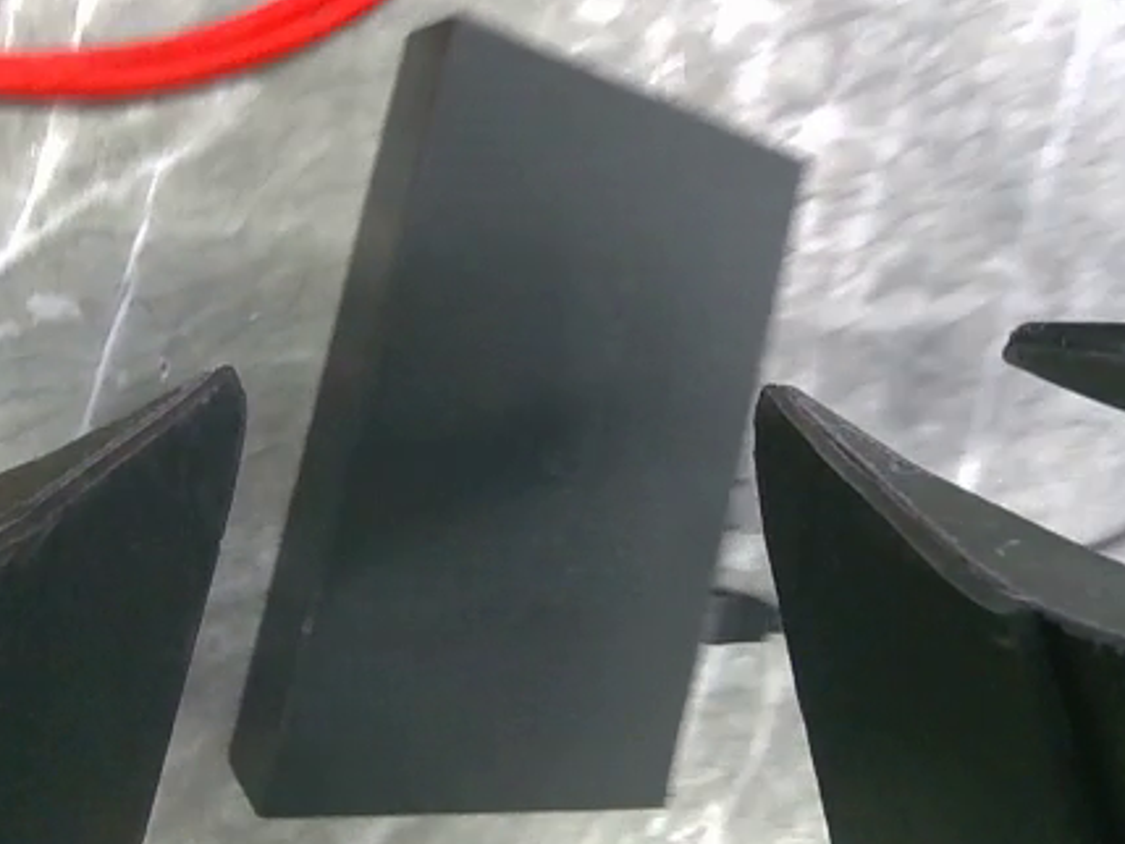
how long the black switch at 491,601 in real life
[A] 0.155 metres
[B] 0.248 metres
[A] 0.155 metres
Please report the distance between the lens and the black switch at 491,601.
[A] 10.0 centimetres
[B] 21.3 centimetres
[B] 21.3 centimetres
